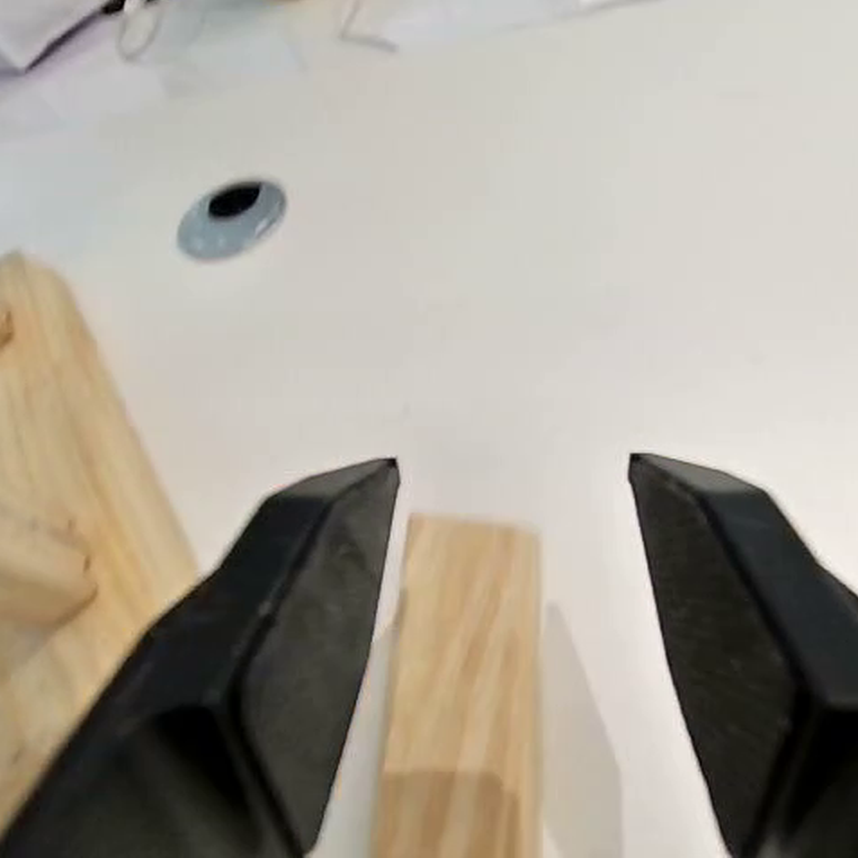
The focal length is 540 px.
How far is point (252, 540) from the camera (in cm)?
6.7
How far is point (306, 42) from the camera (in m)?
0.357
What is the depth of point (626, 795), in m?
0.126
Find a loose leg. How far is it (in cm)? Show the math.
Location: (459, 679)
Opposite edges: (387, 686), (540, 686)
Size in the image = 540 - 387 = 153 px
Actual size ≈ 3.5 cm
Depth = focal length * actual size / size in the image = 540 * 3.5 / 153 = 12.4 cm
